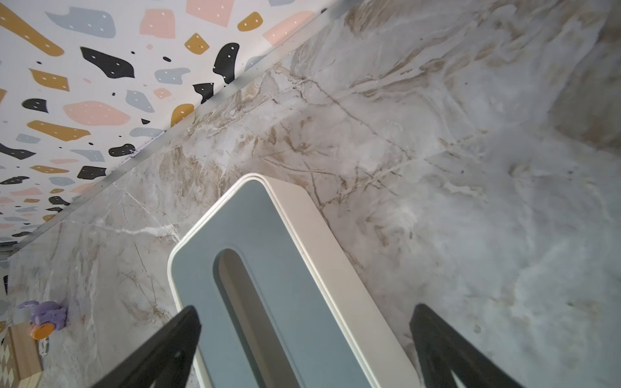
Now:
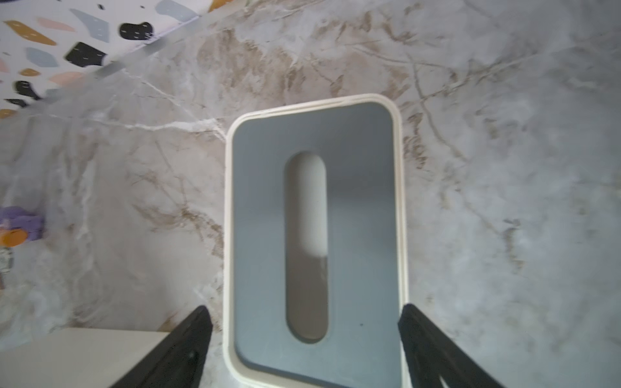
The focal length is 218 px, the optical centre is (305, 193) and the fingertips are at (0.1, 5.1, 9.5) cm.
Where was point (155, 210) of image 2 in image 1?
[135, 306]
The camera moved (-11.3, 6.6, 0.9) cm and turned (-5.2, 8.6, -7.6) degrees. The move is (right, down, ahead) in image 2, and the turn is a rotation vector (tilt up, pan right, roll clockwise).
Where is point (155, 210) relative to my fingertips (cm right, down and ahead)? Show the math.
Match in image 1: (135, 306)
Lens distortion: small
Corrected for the turn = (135, 306) rotated by (5.2, -8.6, 7.6) degrees = (69, 269)
Shift in x = 69 − 155 = -86 px
Pixels from centre = 69 − 305 = -236 px
Depth = (focal length × move right − pixels from centre × move ahead) ÷ shift = (218 × (-11.3) − (-236) × 0.9) ÷ (-86) = (-2463.4 − (-212.4)) ÷ (-86) = -2251 ÷ (-86) = 26.2 cm
Right of the camera ≈ -18.2 cm
Down from the camera ≈ 1.9 cm
From the fingertips = (right, down, depth) − fingertips = (-18.2, 1.9, 26.2) − (0.1, 5.1, 9.5) = (-18.3, -3.2, 16.7) cm
Between the fingers? no
